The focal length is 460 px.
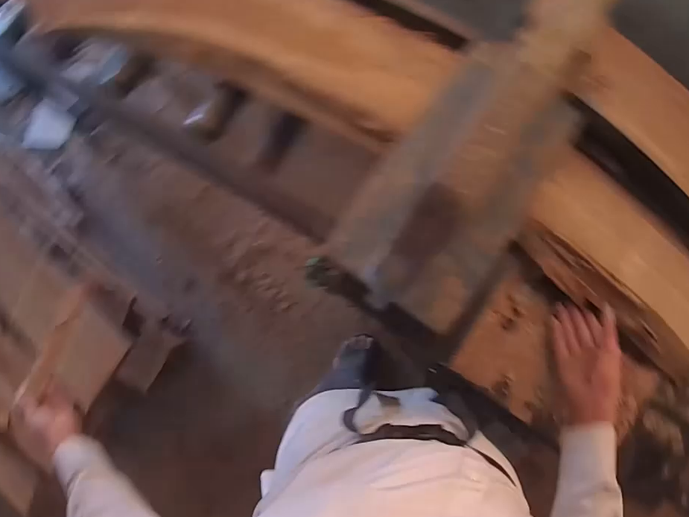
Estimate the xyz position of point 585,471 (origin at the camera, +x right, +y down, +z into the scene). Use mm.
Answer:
(287, 239, 438)

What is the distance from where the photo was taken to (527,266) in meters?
0.606

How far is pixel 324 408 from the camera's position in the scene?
2.070ft

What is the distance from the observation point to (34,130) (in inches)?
66.02

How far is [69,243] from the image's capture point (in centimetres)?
133.2

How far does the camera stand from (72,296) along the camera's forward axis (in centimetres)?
120.9

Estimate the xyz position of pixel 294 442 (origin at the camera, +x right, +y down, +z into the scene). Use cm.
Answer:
(-6.9, 25.2, 59.1)

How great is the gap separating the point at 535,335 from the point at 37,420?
0.791 meters

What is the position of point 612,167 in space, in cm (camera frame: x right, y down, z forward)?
(39.0, -14.8, 58.1)

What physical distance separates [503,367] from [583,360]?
123mm

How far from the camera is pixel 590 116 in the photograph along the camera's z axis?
58.2 centimetres

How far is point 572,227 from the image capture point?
57.1 centimetres

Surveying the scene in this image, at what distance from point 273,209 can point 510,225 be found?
13.51 inches

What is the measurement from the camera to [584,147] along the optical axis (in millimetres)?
573

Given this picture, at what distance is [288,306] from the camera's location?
1.539m
